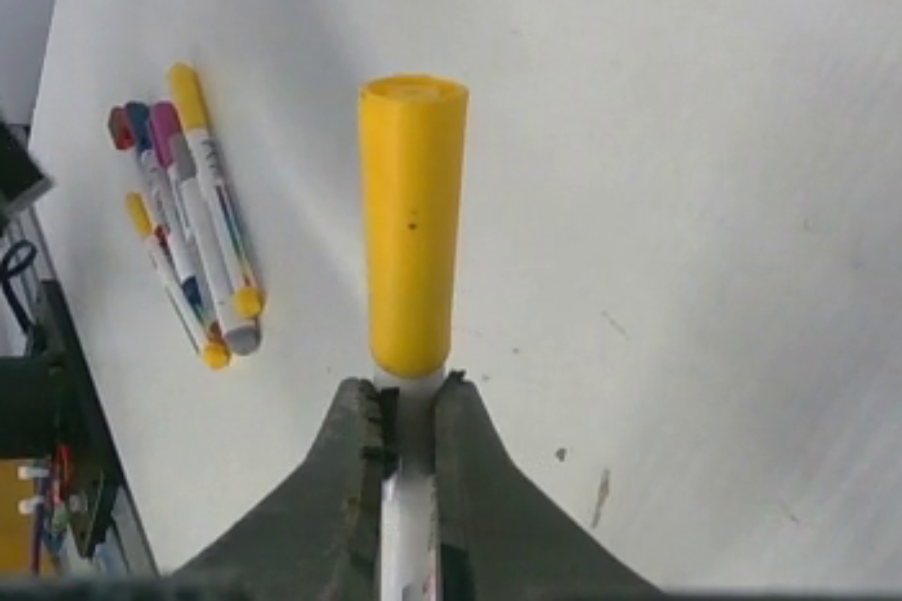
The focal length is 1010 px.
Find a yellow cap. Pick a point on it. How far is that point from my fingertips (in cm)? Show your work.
Where the fingertips would meet: pixel (414, 400), depth ≈ 14.9 cm
Yellow cap: pixel (413, 223), depth ≈ 11.6 cm
Ahead = object depth − fingertip depth = 11.6 − 14.9 = -3.3 cm
Right of the fingertips ≈ 0.0 cm
Down from the fingertips ≈ -2.4 cm
Distance = √(ahead² + right² + down²) = √((-3.3)² + 0.0² + (-2.4)²) = 4.1 cm
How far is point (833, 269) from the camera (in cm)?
18.4
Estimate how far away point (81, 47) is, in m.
0.641
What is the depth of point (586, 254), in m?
0.239
